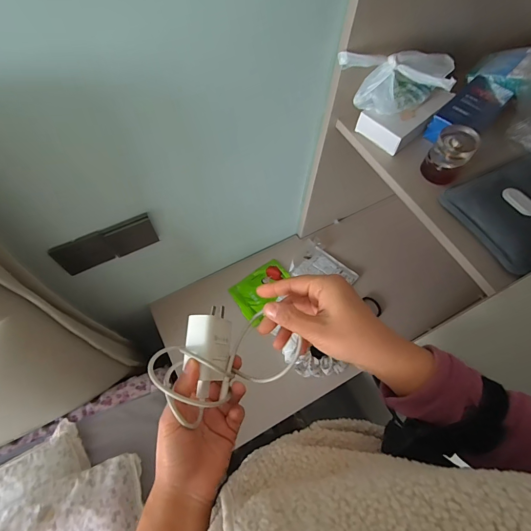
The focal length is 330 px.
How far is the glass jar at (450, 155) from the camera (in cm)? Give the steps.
Edges: (469, 127), (430, 182)
Real size ≈ 11.4 cm
Size in the image = √((469 - 430)² + (182 - 127)²) = 67 px
Depth = focal length · real size / size in the image = 330 · 11.4 / 67 = 56.1 cm
